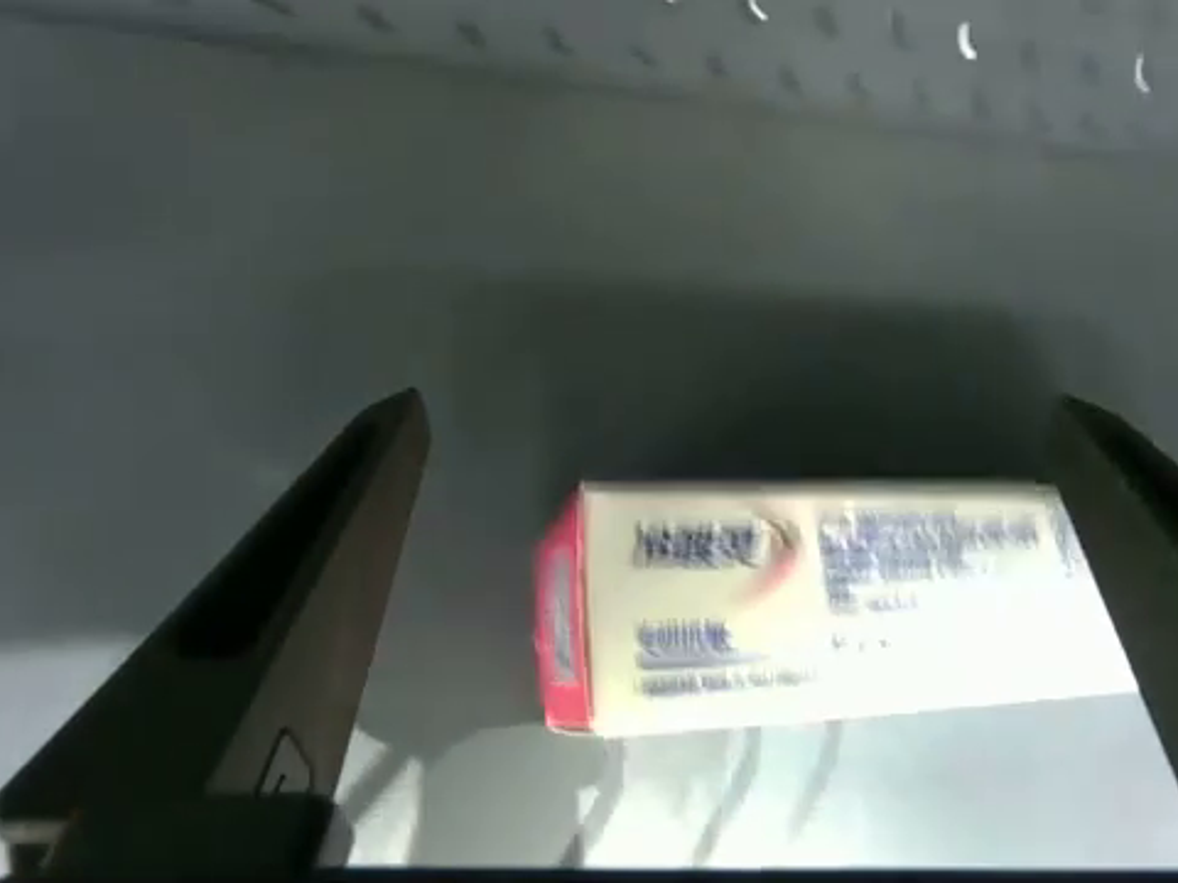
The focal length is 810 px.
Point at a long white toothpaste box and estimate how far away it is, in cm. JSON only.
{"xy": [776, 602], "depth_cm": 14.6}
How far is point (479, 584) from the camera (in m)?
0.187
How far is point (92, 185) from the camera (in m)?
0.190
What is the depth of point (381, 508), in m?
0.108
